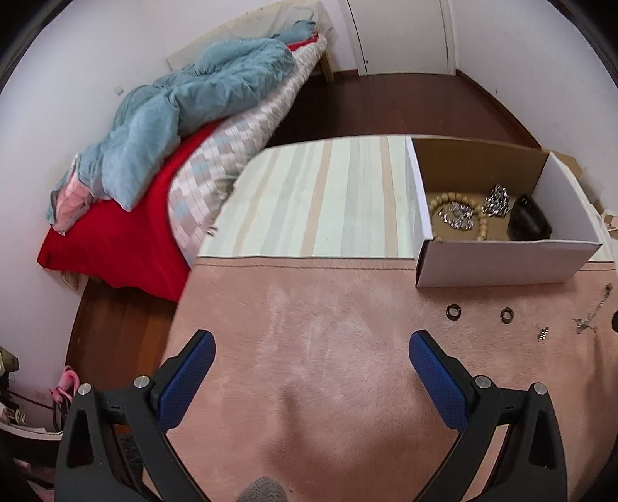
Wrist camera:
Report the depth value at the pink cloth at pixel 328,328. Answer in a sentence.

In this image, the depth of the pink cloth at pixel 328,328 is roughly 193 mm.

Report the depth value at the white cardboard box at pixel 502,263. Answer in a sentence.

In this image, the depth of the white cardboard box at pixel 502,263 is roughly 132 mm.

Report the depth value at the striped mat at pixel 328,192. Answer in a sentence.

In this image, the depth of the striped mat at pixel 328,192 is roughly 275 mm.

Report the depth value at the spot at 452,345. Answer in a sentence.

In this image, the depth of the spot at 452,345 is roughly 156 mm.

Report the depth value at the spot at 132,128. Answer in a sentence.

In this image, the depth of the spot at 132,128 is roughly 309 mm.

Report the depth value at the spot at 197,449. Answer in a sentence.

In this image, the depth of the spot at 197,449 is roughly 156 mm.

